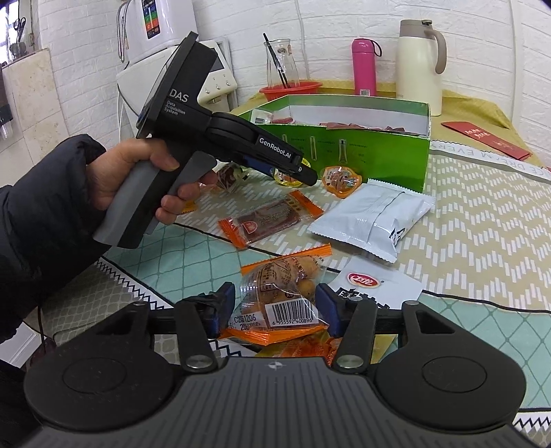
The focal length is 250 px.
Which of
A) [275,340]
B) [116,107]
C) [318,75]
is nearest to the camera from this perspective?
[275,340]

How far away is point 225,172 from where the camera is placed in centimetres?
30.5

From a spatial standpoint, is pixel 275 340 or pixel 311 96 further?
pixel 311 96

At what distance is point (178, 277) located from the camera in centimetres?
21.1

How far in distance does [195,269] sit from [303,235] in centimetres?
10.2

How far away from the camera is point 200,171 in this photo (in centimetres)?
21.3

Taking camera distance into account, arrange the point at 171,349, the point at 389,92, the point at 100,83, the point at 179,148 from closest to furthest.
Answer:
the point at 171,349, the point at 179,148, the point at 389,92, the point at 100,83

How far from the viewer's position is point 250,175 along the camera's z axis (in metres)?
0.347

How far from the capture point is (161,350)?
0.500ft

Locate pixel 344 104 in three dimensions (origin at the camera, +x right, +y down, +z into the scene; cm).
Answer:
(12.7, -22.1, 42.5)

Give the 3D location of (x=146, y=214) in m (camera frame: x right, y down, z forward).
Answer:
(-0.108, -0.008, 0.195)

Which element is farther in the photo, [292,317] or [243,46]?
[243,46]

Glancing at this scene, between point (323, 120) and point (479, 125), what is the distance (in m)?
0.417

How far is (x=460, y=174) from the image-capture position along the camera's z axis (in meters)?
0.281

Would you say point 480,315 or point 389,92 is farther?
point 389,92

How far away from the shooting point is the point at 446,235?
0.199 meters

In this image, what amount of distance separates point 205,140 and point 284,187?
136 mm

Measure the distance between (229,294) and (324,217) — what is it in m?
0.127

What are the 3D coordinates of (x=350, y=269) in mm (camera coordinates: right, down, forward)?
(57, 35, 191)

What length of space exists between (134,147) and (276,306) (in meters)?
0.154

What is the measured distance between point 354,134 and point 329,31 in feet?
2.023

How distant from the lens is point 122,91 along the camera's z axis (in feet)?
2.724

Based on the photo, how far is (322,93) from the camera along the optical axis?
0.740 metres
